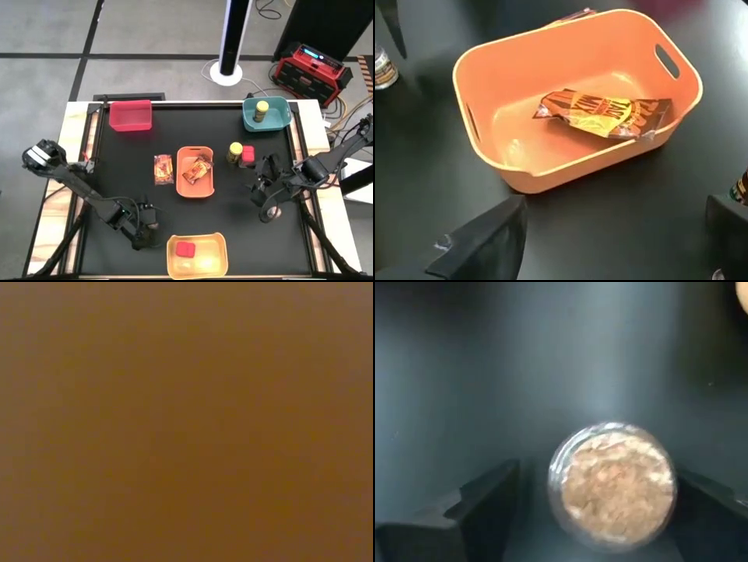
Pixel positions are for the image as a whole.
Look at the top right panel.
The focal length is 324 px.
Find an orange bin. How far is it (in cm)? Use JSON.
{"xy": [546, 62], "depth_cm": 34.4}
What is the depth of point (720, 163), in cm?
33.5
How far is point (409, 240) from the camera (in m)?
0.286
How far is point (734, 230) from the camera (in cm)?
8.9
